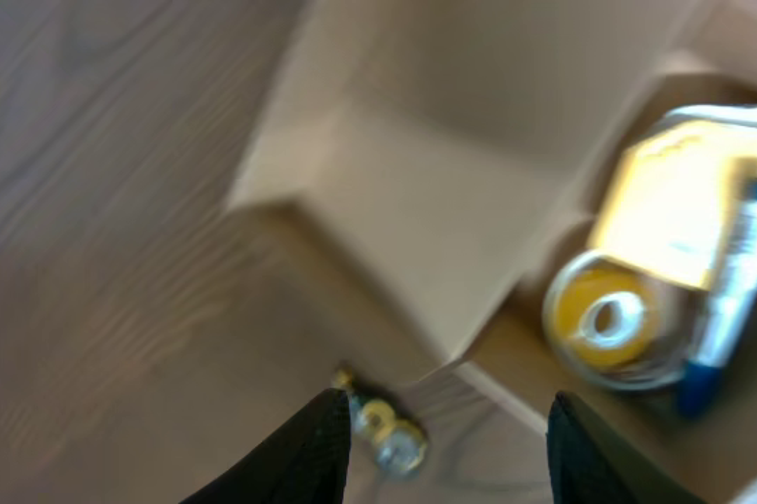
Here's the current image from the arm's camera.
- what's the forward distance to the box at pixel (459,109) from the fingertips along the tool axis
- 23.3 centimetres.
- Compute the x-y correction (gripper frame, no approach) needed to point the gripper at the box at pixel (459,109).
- Right: 0.9 centimetres and up: 2.6 centimetres.
